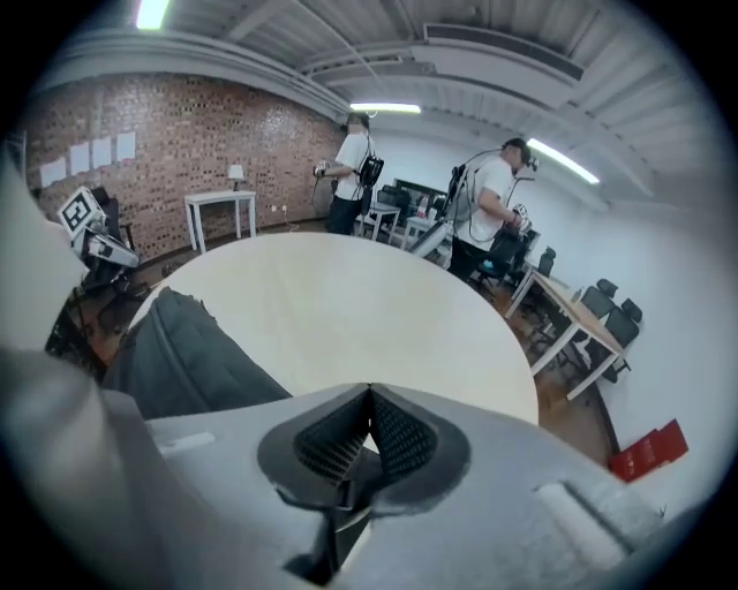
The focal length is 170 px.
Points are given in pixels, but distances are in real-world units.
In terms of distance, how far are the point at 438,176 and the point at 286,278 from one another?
4404mm

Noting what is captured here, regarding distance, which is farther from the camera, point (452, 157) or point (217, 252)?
point (452, 157)

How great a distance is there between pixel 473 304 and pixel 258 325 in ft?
2.067

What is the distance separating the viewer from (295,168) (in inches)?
110.18

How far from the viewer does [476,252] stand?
1.155 meters

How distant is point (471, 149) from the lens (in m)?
2.781

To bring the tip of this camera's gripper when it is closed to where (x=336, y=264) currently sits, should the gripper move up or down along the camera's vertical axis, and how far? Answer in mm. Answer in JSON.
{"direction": "up", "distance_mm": 159}

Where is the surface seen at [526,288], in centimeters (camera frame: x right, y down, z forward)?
(202.9, -10.2, 188.1)

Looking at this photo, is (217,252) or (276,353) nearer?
(276,353)

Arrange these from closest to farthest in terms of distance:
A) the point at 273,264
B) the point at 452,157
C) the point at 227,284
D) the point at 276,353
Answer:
1. the point at 276,353
2. the point at 227,284
3. the point at 273,264
4. the point at 452,157

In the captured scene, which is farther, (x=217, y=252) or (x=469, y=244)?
(x=469, y=244)

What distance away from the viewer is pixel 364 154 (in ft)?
4.014

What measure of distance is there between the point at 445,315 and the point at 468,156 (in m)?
4.320

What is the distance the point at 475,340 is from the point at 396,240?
389.4 centimetres

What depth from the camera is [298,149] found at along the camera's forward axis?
2.582m

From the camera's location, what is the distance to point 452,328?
0.432 metres

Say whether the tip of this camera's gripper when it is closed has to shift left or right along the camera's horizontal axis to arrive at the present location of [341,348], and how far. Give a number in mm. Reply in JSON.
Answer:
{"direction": "left", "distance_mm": 51}

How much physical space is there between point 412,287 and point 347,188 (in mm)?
1285

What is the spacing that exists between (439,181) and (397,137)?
1460 mm

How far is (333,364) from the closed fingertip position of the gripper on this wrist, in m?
0.192

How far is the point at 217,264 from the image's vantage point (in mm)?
416

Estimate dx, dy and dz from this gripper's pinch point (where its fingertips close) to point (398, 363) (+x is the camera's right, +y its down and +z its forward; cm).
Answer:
(5.3, 7.2, 20.4)

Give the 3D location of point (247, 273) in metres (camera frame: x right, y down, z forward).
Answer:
(-0.348, -0.063, 0.418)

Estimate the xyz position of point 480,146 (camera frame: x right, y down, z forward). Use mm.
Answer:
(2142, -3009, 2529)

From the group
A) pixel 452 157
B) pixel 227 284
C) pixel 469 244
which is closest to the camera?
pixel 227 284

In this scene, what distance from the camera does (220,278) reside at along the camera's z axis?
14.73 inches

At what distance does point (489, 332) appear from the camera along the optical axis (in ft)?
1.482
